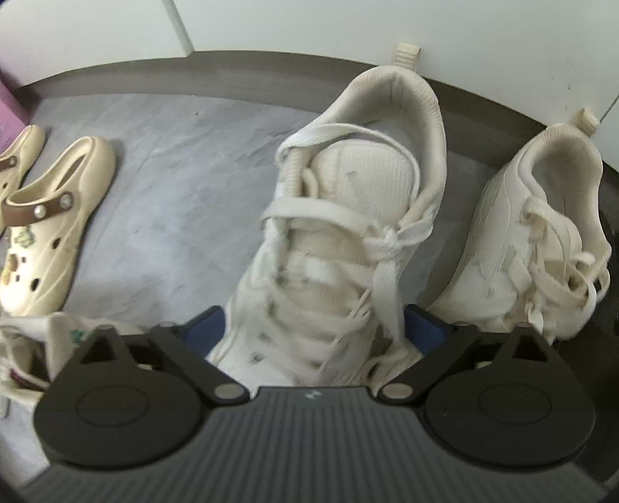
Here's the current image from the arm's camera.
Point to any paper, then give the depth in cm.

I can't tell, because I don't see any paper.

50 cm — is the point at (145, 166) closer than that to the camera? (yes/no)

yes

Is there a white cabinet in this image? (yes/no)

yes

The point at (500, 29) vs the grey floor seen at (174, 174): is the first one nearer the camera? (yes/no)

yes

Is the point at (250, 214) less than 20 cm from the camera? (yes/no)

no

